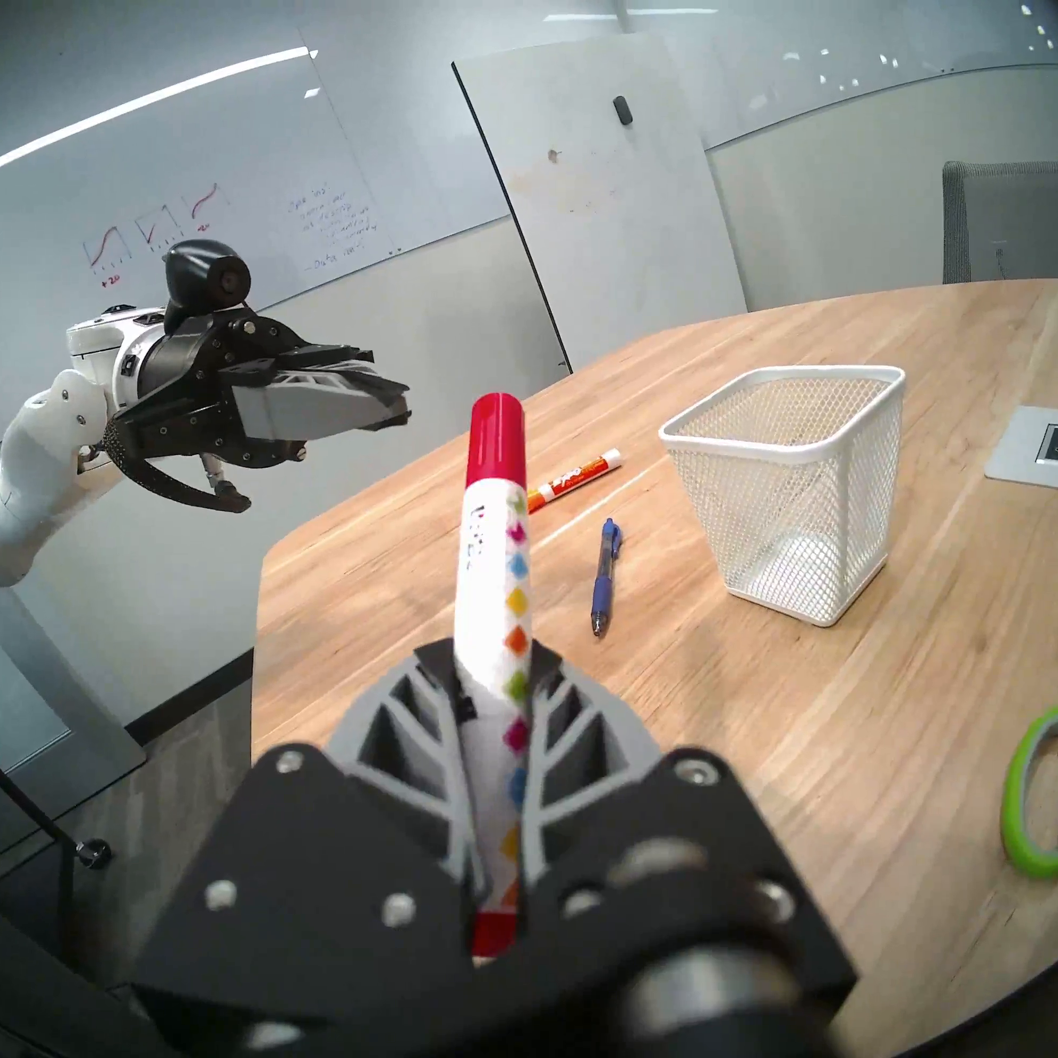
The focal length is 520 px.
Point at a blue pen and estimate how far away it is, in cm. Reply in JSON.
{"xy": [608, 553], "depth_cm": 38.5}
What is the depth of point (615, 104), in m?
2.03
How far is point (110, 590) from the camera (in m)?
1.74
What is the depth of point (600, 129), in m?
2.03
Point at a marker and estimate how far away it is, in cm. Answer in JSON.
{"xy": [495, 546], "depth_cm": 12.3}
